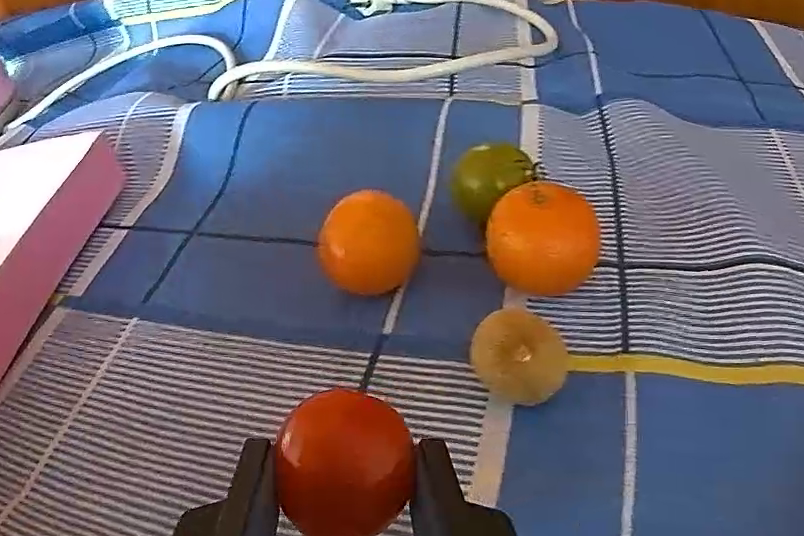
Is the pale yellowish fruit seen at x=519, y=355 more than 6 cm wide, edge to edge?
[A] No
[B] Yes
[A] No
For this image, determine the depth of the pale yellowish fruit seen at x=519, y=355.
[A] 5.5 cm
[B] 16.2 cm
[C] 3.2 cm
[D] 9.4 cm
[B] 16.2 cm
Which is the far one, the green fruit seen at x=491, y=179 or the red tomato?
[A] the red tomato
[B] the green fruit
[B] the green fruit
